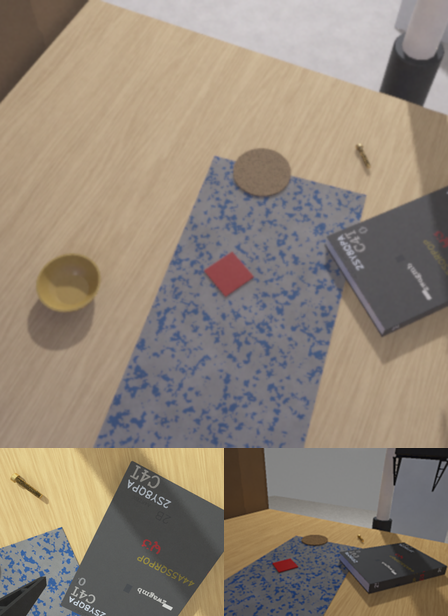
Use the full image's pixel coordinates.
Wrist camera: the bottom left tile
The bolt lies roughly 25.6 cm from the fingertips.
